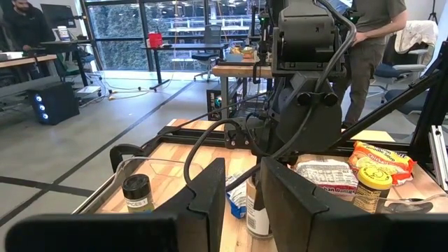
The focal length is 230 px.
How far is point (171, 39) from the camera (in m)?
4.707
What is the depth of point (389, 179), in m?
0.368
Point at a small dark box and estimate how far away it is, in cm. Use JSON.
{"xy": [52, 98], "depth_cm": 305.3}
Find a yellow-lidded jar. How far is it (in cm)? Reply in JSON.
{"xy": [374, 178], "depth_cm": 36.9}
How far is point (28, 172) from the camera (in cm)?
209.4
